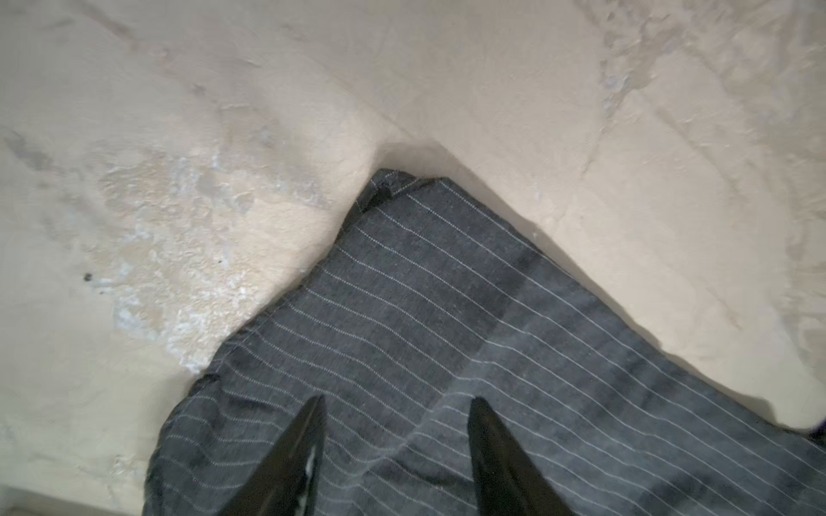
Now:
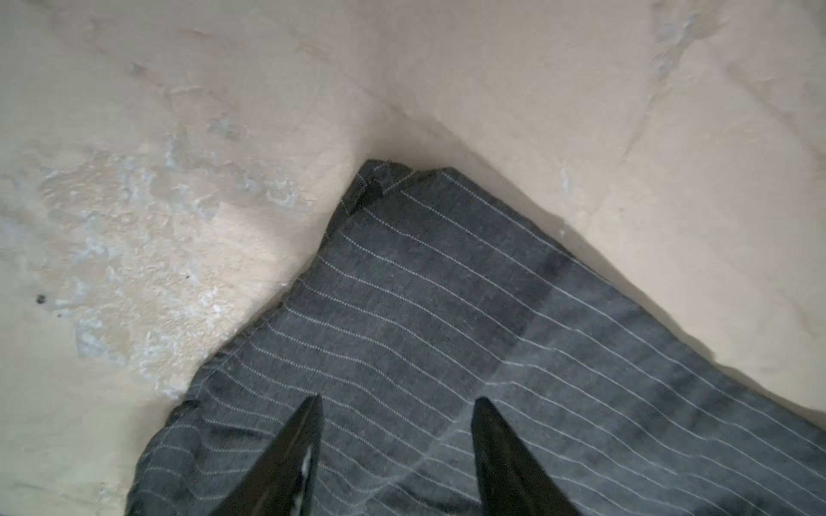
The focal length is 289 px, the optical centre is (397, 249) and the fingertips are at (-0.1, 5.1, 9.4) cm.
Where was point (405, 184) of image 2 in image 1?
[410, 189]
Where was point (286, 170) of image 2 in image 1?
[312, 174]
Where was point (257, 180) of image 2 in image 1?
[287, 182]
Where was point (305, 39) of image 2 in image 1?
[335, 72]
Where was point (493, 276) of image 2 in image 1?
[478, 268]
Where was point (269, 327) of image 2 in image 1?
[290, 306]
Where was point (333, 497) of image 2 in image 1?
[334, 467]
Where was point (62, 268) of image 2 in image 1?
[111, 250]
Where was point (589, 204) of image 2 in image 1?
[556, 212]
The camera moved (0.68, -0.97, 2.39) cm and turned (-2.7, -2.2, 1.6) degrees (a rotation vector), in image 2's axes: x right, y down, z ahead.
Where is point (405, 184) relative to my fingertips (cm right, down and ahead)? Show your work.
In image 1: (410, 189)
Lens distortion: small
Without the rotation = (410, 189) rotated by (2.7, 2.2, -1.6) degrees = (419, 174)
Shift in x = 419 - 405 = 14 px
Pixels from centre = 419 - 397 = 22 px
Depth = (focal length · move right - pixels from centre · move ahead) / shift = (289 · 0.68 - 22 · 2.39) / 14 = (196.52 - 52.58) / 14 = 143.94 / 14 = 10.3 cm
Right of the camera = (x - centre x) · depth / focal length = (405 - 397) · 10.3 / 289 = 0.3 cm
Down from the camera = (y - centre y) · depth / focal length = (184 - 249) · 10.3 / 289 = -2.3 cm
From the fingertips = (right, down, depth) - fingertips = (0.3, -2.3, 10.3) - (-0.1, 5.1, 9.4) = (0.4, -7.4, 0.9) cm
Between the fingers? no
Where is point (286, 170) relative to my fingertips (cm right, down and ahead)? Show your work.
In image 1: (312, 174)
Lens distortion: small
Without the rotation = (312, 174) rotated by (2.7, 2.2, -1.6) degrees = (321, 162)
Shift in x = 321 - 286 = 35 px
Pixels from centre = 321 - 397 = -76 px
Depth = (focal length · move right - pixels from centre · move ahead) / shift = (289 · 0.68 - (-76) · 2.39) / 35 = (196.52 - (-181.64)) / 35 = 378.16 / 35 = 10.8 cm
Right of the camera ≈ -4.2 cm
Down from the camera ≈ -2.8 cm
From the fingertips = (right, down, depth) - fingertips = (-4.2, -2.8, 10.8) - (-0.1, 5.1, 9.4) = (-4.1, -7.9, 1.4) cm
Between the fingers? no
